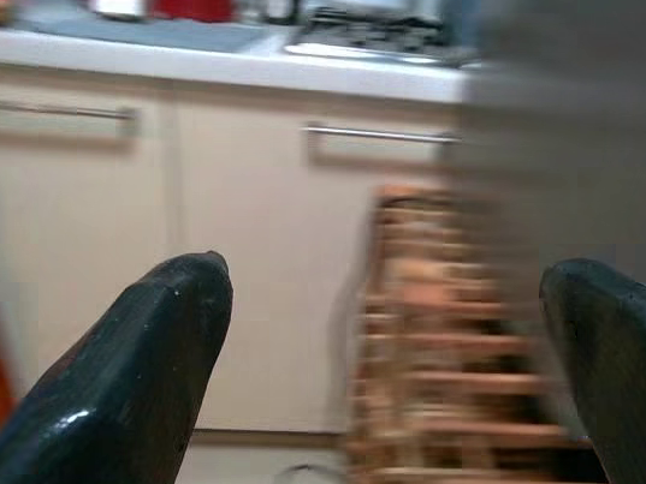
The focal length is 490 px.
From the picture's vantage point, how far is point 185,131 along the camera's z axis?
68.0 centimetres

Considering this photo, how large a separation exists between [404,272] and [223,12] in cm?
70.8

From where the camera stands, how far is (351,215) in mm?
738

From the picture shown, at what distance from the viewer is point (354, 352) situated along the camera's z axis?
0.870 metres

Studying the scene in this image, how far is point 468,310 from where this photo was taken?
1.521 ft

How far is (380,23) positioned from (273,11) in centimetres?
26.7

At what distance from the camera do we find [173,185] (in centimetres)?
71.9

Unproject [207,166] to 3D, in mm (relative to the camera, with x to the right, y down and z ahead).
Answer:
(-164, -108, 704)

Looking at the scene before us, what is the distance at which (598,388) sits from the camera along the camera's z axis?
0.260 ft

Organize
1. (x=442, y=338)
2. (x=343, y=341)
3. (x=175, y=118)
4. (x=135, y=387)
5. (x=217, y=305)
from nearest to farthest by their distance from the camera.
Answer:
(x=135, y=387) → (x=217, y=305) → (x=442, y=338) → (x=175, y=118) → (x=343, y=341)

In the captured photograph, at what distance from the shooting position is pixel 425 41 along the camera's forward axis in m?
0.767

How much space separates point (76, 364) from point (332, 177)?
65.5cm

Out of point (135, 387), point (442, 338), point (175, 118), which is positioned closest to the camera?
point (135, 387)

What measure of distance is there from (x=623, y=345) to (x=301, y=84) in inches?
24.08

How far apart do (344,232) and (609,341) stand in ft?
2.224

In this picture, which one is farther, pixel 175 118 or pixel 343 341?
pixel 343 341

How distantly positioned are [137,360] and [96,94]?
68.7 centimetres

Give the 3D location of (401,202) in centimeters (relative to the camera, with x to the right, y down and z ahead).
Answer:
(11.1, -5.6, 68.1)

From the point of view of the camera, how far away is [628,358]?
0.230 feet

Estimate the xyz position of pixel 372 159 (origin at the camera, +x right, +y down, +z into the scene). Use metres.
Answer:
(0.071, -0.119, 0.693)

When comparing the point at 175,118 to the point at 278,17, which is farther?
the point at 278,17

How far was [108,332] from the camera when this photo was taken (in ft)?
0.224

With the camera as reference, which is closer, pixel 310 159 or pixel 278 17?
pixel 310 159
